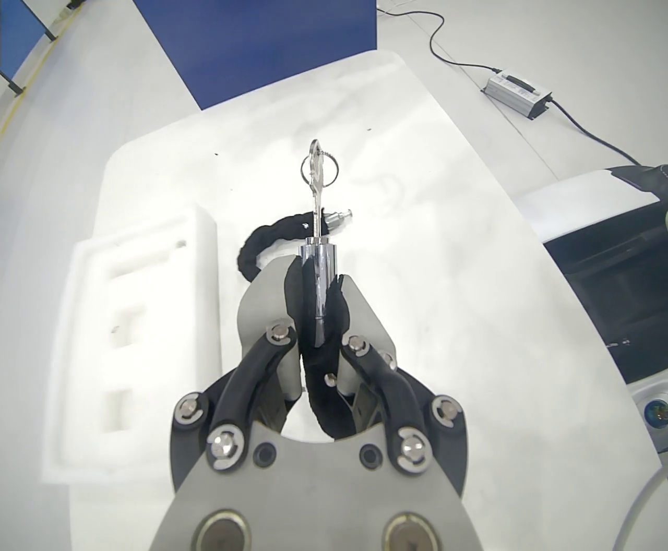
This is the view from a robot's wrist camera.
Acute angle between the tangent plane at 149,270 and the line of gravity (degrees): 87
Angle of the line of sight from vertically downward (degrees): 24
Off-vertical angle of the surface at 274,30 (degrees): 1
